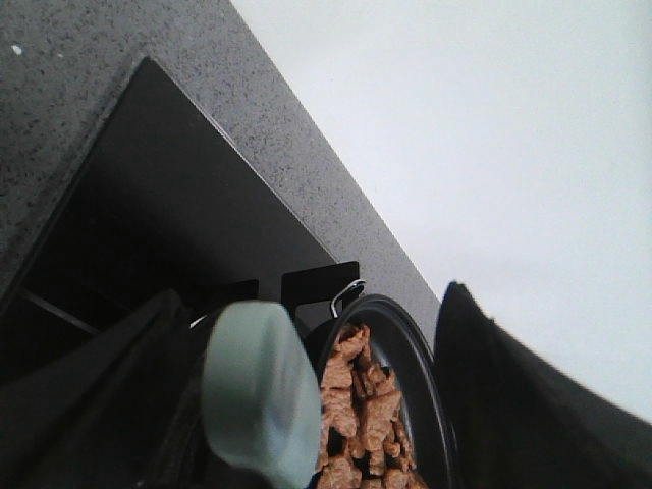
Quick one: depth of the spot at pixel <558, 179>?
16.8in
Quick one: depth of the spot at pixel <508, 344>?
3.5in
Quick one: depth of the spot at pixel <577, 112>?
14.5in
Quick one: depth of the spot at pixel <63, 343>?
7.4in
